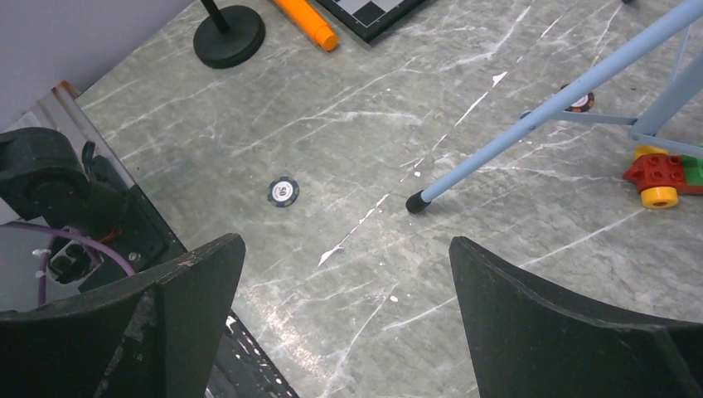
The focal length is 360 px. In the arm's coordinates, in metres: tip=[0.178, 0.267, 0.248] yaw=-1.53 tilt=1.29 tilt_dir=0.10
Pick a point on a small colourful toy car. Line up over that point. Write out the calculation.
Small colourful toy car: at (659, 178)
Spot straight below the gripper: (403, 309)
Error right in the image ≈ 0.249 m
Error up in the image ≈ 0.107 m
Image right, in the arm's axes = (cos(yaw), sin(yaw)) = (cos(-1.53), sin(-1.53)) = (0.041, -0.999)
Image up, in the arm's axes = (-sin(yaw), cos(yaw)) = (0.999, 0.041)
Move = error right × image right + error up × image up = 0.249 × (0.041, -0.999) + 0.107 × (0.999, 0.041) = (0.117, -0.244) m
Goal = tip + move = (0.178, 0.267) + (0.117, -0.244) = (0.295, 0.023) m
Distance to move = √(0.117² + (-0.244)²) = 0.271 m
Lined up already (within 0.02 m)? 0.271 ≥ 0.02, so no
